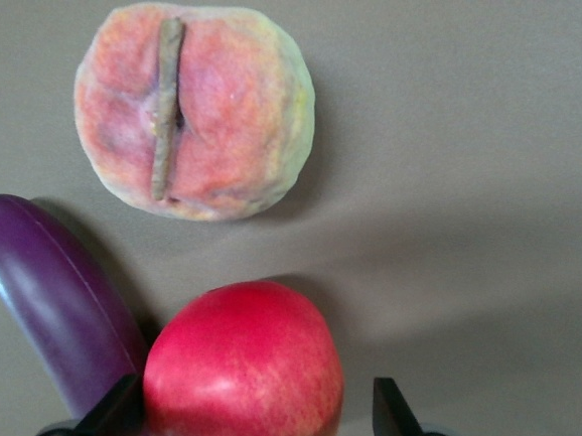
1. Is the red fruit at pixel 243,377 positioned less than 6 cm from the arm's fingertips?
Yes.
